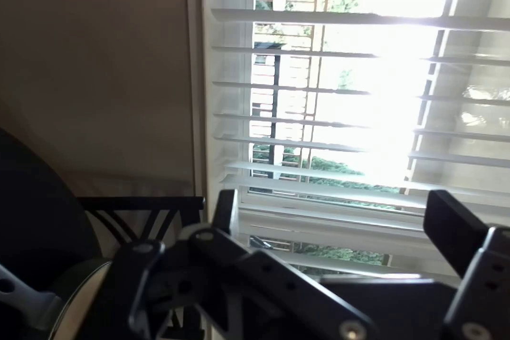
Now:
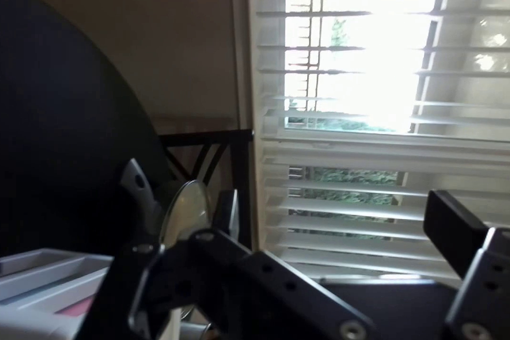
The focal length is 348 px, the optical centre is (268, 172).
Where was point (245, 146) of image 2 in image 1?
[197, 214]
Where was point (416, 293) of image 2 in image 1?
on the gripper
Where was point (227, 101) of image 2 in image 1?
[183, 166]
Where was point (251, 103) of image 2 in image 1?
[207, 169]
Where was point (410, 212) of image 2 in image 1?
hidden
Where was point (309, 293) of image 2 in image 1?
on the gripper
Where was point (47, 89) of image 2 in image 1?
out of view
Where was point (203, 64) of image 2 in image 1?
[159, 128]
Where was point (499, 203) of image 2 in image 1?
hidden
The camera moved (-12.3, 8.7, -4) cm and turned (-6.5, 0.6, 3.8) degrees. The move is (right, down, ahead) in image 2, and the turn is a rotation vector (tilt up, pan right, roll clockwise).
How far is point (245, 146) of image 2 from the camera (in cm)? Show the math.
Match in image 1: (197, 214)
Lens distortion: small
Corrected for the turn = (197, 214) rotated by (6.5, -0.6, -3.8) degrees = (195, 179)
Shift in x = 195 - 245 = -50 px
Pixels from centre = 195 - 268 = -73 px
Depth = (focal length · move right - pixels from centre · move ahead) / shift = (348 · (-12.3) - (-73) · (-4)) / (-50) = (-4280.4 - 292) / (-50) = -4572.4 / (-50) = 91.4 cm
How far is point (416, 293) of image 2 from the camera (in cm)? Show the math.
Match in image 1: it moves with the camera, so can't triangulate
Depth by eye ≈ 9.2 cm
